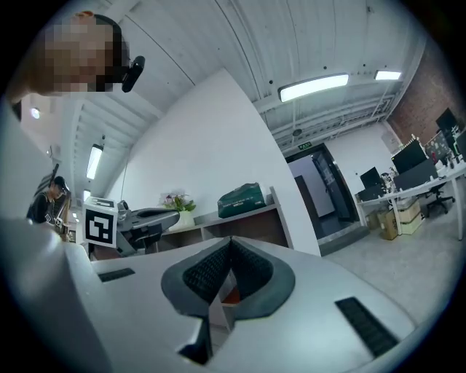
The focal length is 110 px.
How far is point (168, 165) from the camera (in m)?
0.760
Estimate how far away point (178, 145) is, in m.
0.782
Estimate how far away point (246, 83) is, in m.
1.216
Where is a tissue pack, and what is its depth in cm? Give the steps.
Pixel: (242, 199)
Opposite edges: (217, 207), (261, 193)
Size in the image = √((261 − 217)² + (207 − 193)²) = 46 px
Physical size ≈ 15.5 cm
Distance from the camera = focal length × physical size ÷ size in the image = 110 × 15.5 ÷ 46 = 37.1 cm
